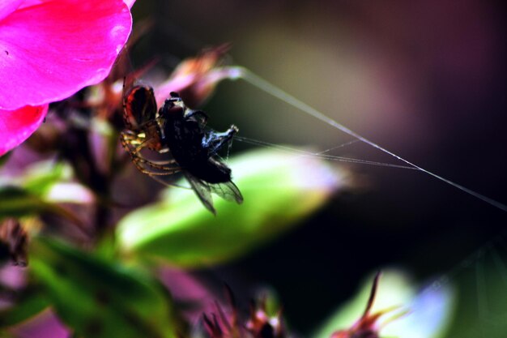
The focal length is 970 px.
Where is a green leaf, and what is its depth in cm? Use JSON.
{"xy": [233, 223], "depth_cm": 9.2}
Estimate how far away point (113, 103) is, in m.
0.075
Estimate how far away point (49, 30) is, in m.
0.063
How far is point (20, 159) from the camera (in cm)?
12.5
